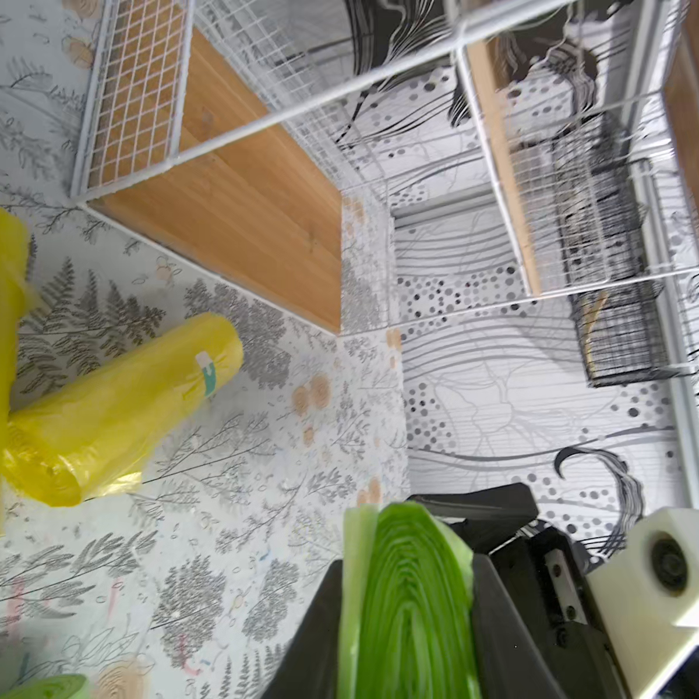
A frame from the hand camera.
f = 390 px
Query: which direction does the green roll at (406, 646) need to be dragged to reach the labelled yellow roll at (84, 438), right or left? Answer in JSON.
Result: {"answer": "left"}
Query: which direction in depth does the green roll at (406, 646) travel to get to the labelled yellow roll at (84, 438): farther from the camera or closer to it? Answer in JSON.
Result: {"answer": "farther"}
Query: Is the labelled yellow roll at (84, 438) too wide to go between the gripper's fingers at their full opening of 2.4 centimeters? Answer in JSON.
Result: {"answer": true}
